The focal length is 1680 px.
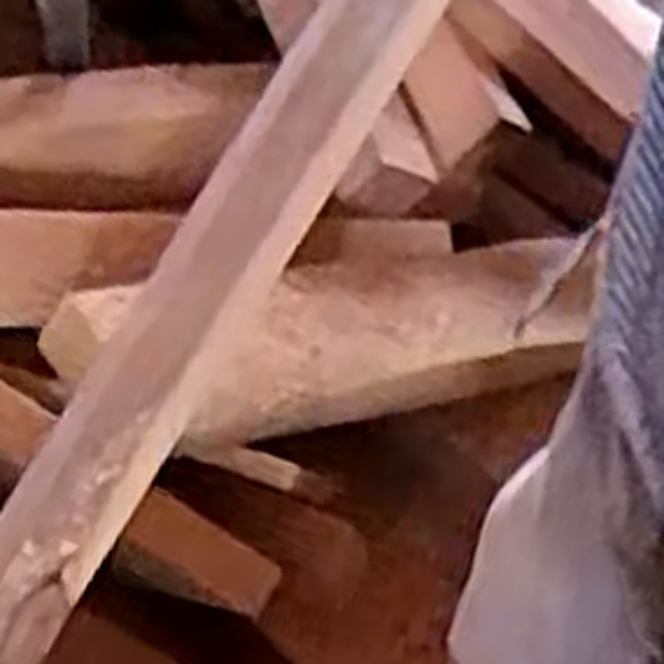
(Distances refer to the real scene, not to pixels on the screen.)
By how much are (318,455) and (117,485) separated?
0.601m

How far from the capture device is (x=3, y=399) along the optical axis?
97.3 cm

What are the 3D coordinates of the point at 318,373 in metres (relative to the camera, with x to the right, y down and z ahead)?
(-0.008, 0.025, 0.989)

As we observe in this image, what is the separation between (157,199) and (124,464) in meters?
0.513

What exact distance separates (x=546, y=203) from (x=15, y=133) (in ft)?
1.457

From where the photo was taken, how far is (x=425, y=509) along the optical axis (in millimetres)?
1144

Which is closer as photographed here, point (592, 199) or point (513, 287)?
point (513, 287)

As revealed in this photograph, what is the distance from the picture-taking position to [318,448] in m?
1.128

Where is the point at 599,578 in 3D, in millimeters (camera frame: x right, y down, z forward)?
(104, 96, 664)

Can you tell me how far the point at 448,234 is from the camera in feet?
4.036

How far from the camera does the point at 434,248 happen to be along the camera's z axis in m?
1.224

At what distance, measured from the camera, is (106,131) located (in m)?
1.030

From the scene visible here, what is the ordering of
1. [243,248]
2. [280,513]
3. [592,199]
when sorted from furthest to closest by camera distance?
[592,199], [280,513], [243,248]

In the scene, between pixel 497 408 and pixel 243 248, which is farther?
pixel 497 408

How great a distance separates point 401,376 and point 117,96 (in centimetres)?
24.6

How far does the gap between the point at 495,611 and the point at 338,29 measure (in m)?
0.293

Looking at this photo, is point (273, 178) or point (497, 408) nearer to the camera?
point (273, 178)

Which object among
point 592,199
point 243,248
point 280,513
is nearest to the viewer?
point 243,248

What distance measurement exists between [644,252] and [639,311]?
0.015 metres

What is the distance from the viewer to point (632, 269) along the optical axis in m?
0.439

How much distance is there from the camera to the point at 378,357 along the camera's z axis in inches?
40.57

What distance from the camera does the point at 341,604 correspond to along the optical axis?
110.6 cm

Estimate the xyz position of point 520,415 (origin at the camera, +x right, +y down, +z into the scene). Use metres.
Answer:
(0.129, 0.058, 1.174)
